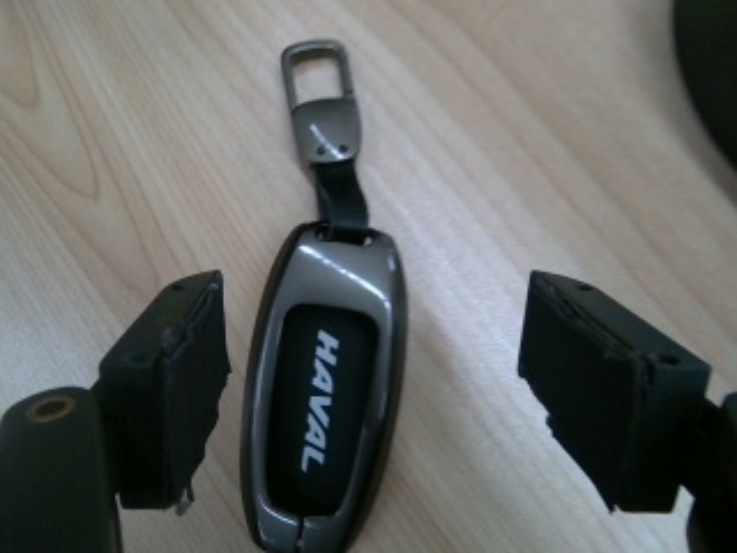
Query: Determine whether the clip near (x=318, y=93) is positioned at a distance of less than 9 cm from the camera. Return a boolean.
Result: False
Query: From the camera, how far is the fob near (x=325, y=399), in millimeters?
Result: I'd estimate 129 mm.
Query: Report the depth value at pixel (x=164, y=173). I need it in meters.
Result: I'd estimate 0.15 m.
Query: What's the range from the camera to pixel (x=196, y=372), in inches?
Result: Approximately 3 in.
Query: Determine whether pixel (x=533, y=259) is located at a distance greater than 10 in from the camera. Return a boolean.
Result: False
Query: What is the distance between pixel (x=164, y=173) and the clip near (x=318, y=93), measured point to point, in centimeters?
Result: roughly 6 cm
